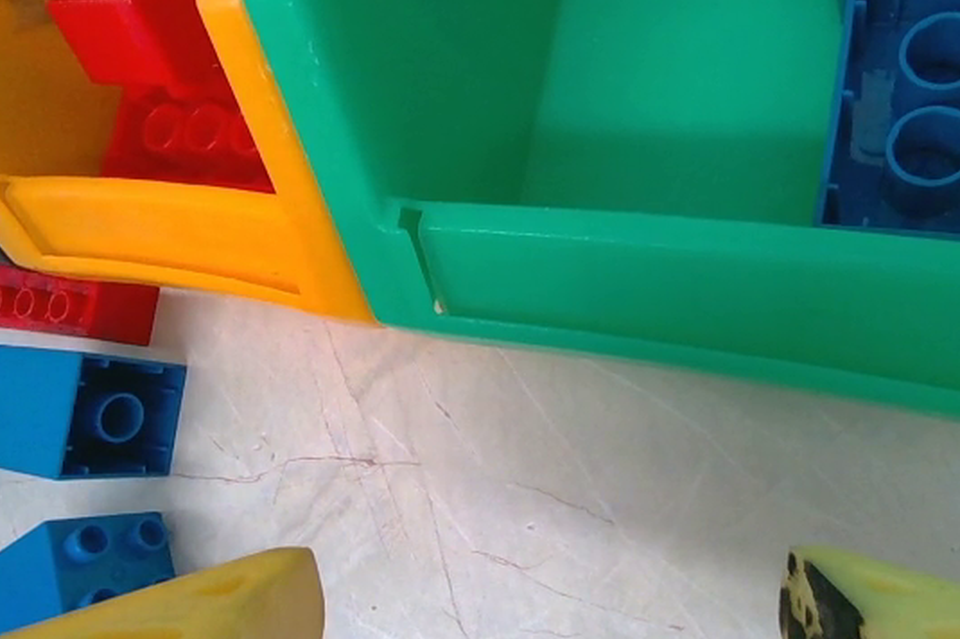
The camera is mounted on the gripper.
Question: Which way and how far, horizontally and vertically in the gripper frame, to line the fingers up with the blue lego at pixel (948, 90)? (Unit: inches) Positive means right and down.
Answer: +2.4, -2.2

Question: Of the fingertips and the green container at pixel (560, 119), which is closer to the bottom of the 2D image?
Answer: The fingertips.

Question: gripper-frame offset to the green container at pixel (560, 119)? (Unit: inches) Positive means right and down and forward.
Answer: +0.1, -1.7, +3.8

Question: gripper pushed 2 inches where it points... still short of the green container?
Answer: Yes.

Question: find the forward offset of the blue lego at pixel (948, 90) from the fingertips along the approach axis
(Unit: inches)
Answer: 1.8

